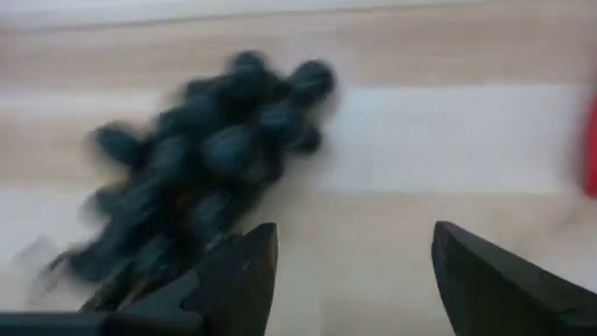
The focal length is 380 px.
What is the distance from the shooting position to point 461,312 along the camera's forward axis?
0.279 feet

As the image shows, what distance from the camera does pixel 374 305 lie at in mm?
157

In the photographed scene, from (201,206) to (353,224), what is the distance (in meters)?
0.06

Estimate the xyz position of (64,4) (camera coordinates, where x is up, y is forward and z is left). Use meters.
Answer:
(0.080, 0.191, 0.114)

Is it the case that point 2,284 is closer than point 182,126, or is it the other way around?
point 182,126

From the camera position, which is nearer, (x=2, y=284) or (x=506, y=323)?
(x=506, y=323)

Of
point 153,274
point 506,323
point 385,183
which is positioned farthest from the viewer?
point 385,183

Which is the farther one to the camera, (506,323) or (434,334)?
(434,334)

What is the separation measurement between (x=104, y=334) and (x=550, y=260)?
16.2cm

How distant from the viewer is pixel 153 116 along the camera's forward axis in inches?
7.06

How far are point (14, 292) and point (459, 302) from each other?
20.9cm

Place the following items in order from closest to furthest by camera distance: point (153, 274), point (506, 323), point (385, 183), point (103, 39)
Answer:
point (506, 323)
point (153, 274)
point (385, 183)
point (103, 39)

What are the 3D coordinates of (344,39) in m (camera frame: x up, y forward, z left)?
(0.055, 0.163, -0.020)

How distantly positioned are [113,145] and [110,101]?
0.05 m

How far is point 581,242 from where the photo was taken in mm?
142

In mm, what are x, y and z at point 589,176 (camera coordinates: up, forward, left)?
(-3, 127, -105)

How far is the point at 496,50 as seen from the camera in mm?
150

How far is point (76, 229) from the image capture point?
0.19 m

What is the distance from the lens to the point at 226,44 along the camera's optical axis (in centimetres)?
17.3

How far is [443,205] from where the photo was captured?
15.3 centimetres

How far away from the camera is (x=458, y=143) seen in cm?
15.2

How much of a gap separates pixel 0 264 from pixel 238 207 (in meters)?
0.14

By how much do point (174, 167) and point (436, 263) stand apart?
9.0cm
